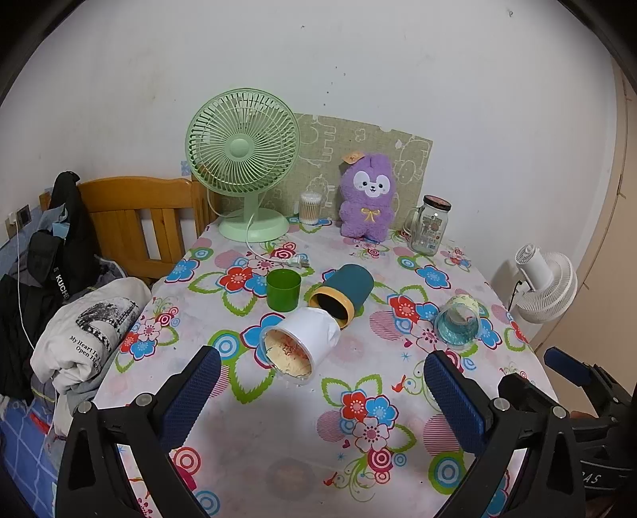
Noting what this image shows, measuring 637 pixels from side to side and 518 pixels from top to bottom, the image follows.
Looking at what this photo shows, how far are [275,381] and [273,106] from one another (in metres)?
0.43

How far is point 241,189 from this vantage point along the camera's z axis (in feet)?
1.45

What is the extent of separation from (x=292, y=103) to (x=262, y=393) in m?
0.62

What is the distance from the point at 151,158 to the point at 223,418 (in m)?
0.71

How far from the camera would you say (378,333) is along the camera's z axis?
35.5 centimetres

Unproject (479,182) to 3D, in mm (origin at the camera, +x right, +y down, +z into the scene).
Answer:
(497, -300, 606)

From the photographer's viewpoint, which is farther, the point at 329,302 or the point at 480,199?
the point at 480,199

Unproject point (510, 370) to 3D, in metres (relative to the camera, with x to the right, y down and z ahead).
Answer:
(0.321, 0.156, 0.301)

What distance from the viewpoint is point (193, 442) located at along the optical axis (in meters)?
0.19

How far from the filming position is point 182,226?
66.8 cm

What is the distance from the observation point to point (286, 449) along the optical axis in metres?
0.20

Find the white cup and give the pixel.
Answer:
(299, 343)

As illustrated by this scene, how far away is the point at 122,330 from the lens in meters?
0.41

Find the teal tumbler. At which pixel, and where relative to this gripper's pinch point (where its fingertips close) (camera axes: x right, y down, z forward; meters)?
(342, 294), offset (0.030, -0.013, 0.200)

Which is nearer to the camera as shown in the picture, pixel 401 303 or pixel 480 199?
pixel 401 303

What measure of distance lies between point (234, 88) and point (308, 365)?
649 mm

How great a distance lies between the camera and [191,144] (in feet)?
1.19

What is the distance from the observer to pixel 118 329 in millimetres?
390

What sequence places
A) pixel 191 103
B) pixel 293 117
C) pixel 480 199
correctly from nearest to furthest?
pixel 293 117 → pixel 191 103 → pixel 480 199
